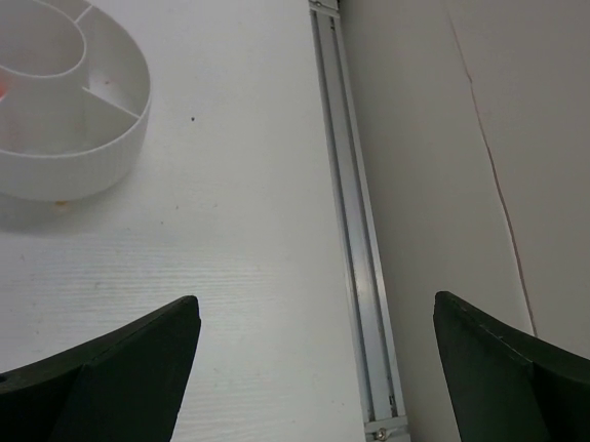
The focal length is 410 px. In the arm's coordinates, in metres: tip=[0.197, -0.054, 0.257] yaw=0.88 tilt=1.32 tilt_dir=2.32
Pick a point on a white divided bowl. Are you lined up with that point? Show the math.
White divided bowl: pixel (74, 72)
Going straight down, the gripper lands at: (198, 373)
Offset right in the image ≈ -0.122 m
Offset up in the image ≈ 0.169 m
Image right, in the arm's axes = (cos(yaw), sin(yaw)) = (cos(0.88), sin(0.88)) = (0.637, 0.771)
Image up, in the arm's axes = (-sin(yaw), cos(yaw)) = (-0.771, 0.637)
Move = offset right × image right + offset up × image up = -0.122 × (0.637, 0.771) + 0.169 × (-0.771, 0.637) = (-0.208, 0.014) m
Target = tip + move = (0.197, -0.054) + (-0.208, 0.014) = (-0.011, -0.040) m
Length of the move = √((-0.208)² + 0.014²) = 0.208 m
Lined up (within 0.02 m)? 0.208 ≥ 0.02, so no
